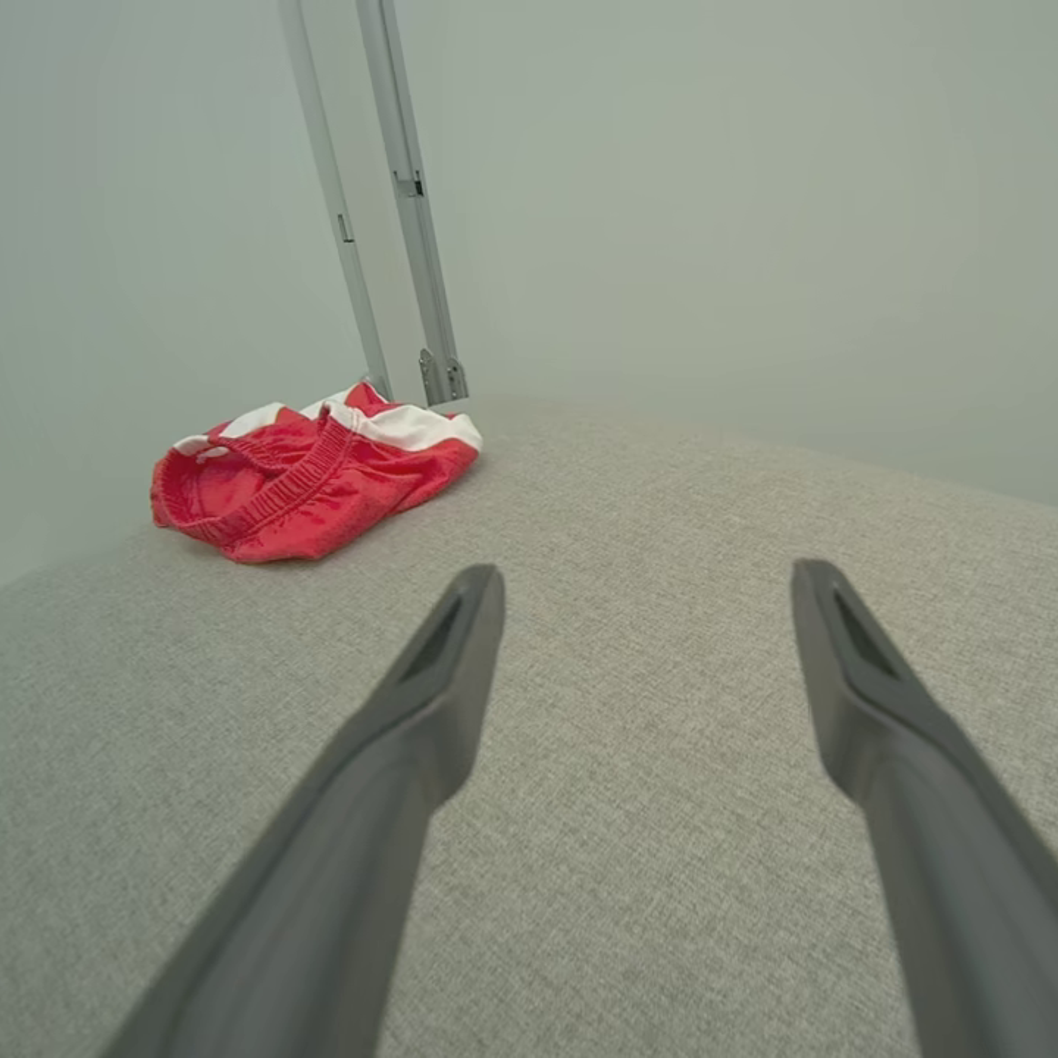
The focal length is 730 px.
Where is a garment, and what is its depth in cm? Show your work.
Position in the image: (272, 487)
Opposite edges: (178, 529), (449, 415)
Span in pixels = √((449 - 178)² + (529 - 415)²) = 294 px
True span ≈ 16.5 cm
Distance from the camera = focal length × true span / span in pixels = 730 × 16.5 / 294 = 41.0 cm
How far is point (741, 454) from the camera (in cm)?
47.1
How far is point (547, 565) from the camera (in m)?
0.35
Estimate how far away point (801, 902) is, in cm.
19.8
